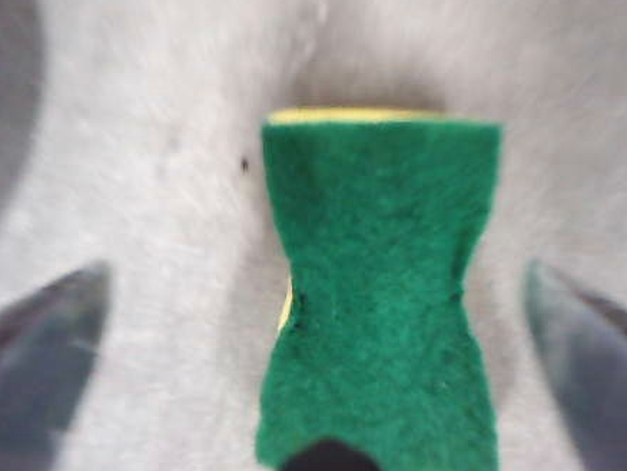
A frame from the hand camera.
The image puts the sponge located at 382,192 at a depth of 17.4 centimetres.
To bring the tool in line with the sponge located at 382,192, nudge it right.
